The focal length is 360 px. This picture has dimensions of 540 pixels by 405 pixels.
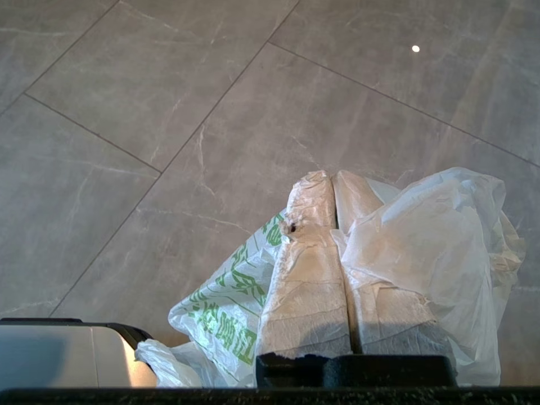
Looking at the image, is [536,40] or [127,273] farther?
[536,40]

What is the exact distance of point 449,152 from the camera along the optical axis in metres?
0.743

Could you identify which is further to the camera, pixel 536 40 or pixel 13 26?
pixel 13 26

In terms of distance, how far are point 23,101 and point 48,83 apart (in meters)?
0.067

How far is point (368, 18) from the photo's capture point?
0.899 m

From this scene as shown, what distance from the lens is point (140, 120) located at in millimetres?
834

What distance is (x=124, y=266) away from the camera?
27.99 inches

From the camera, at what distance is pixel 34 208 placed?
0.774 m

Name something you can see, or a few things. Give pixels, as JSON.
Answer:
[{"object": "trash bag", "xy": [434, 253]}]

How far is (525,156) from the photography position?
0.727 metres

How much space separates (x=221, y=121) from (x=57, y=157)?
35.7cm

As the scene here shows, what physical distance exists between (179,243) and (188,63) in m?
0.443

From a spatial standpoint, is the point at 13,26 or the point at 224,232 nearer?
the point at 224,232

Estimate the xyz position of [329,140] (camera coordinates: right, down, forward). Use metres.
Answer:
(0.129, -0.134, 0.776)

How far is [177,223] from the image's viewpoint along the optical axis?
73.5cm

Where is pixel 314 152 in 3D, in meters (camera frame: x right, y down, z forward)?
(0.095, -0.105, 0.769)

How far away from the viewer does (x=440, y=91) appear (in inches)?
31.58

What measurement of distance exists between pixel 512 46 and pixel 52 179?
109.8cm
